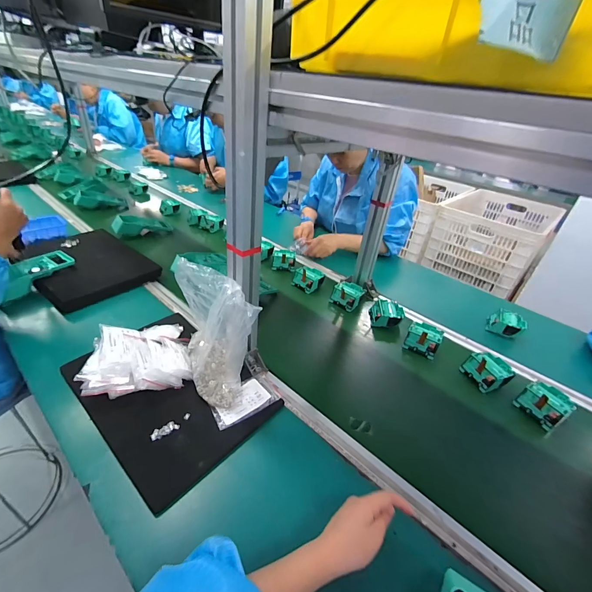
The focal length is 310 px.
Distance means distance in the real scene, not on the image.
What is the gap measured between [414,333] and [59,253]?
930mm

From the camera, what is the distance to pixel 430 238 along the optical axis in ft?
5.267

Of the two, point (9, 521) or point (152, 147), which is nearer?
point (9, 521)

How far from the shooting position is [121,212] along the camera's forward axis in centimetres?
129.8

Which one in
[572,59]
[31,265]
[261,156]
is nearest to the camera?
[572,59]

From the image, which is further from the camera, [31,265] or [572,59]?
[31,265]

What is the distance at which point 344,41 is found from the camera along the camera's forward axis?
0.394 metres

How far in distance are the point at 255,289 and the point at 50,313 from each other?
57.6cm

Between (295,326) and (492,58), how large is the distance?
24.01 inches

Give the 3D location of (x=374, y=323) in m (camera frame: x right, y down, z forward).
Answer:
(0.200, 0.071, 0.797)

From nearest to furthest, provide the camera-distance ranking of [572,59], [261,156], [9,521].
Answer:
[572,59] → [261,156] → [9,521]

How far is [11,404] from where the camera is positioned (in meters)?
0.777

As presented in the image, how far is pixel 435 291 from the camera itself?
1.339 metres

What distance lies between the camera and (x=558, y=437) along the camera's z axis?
567 millimetres

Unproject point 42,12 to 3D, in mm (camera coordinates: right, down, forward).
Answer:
(-778, -867, 978)

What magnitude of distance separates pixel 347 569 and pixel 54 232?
1.145 metres

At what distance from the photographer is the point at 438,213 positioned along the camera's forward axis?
153.4cm

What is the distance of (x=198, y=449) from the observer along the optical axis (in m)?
0.477

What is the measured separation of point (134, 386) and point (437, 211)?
4.920 ft

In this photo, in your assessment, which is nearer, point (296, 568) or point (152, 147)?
point (296, 568)

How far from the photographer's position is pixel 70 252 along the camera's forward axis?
0.854 meters

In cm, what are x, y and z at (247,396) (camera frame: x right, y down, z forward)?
(-8.7, 18.0, 55.5)

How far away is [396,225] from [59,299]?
0.962m
